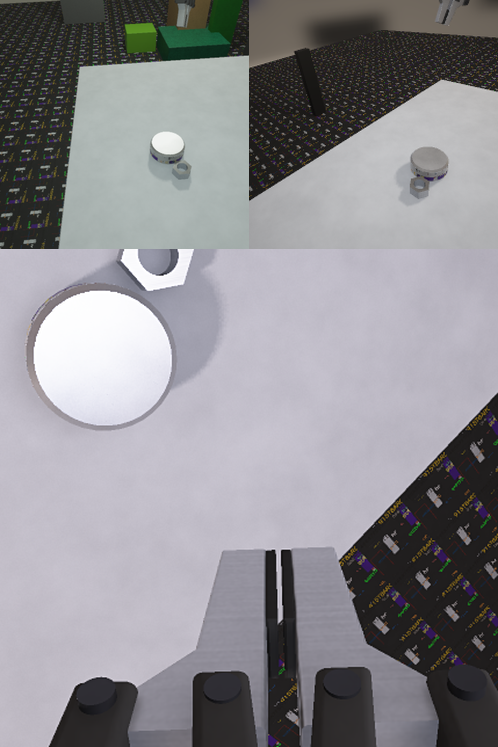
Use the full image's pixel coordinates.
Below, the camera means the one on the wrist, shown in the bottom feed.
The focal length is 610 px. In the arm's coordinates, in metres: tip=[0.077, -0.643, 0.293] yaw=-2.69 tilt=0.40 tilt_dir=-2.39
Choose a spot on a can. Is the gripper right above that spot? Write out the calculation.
Can: pixel (100, 356)
Where the gripper would land: (93, 371)
Offset right in the image ≈ 0.005 m
Offset up in the image ≈ 0.008 m
Image right, in the arm's axes = (cos(yaw), sin(yaw)) = (cos(-2.69), sin(-2.69)) = (-0.900, -0.436)
Image up, in the arm's axes = (-sin(yaw), cos(yaw)) = (0.436, -0.900)
Move = offset right · image right + offset up · image up = 0.005 · (-0.900, -0.436) + 0.008 · (0.436, -0.900) = (-0.001, -0.009) m
New position = tip + move = (0.077, -0.643) + (-0.001, -0.009) = (0.076, -0.652) m
Length of the move = √((-0.001)² + (-0.009)²) = 0.009 m
Lined up (within 0.02 m)? 0.009 < 0.02, so yes
